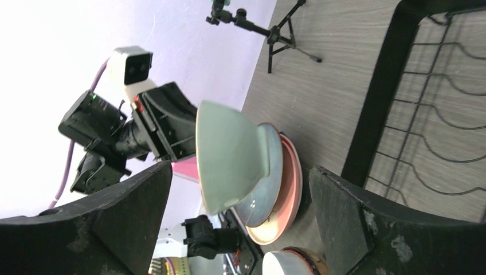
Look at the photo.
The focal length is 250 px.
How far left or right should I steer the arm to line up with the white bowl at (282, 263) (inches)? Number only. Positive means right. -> 2.2
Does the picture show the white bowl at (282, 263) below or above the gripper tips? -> below
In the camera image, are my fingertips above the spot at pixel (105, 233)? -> yes
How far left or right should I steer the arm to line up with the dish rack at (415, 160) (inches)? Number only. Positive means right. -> 8.0
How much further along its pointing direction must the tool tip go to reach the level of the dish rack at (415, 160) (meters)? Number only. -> 0.080
